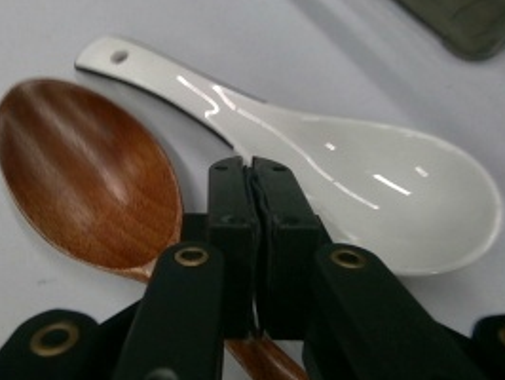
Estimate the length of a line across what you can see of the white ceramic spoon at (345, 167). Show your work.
Physical span ≈ 12.9 cm
Opposite edges: (103, 38), (490, 244)
Span in the image = √((490 − 103)² + (244 − 38)²) = 438 px
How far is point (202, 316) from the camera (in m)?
0.054
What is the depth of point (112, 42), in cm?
14.2
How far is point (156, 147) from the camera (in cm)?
11.1
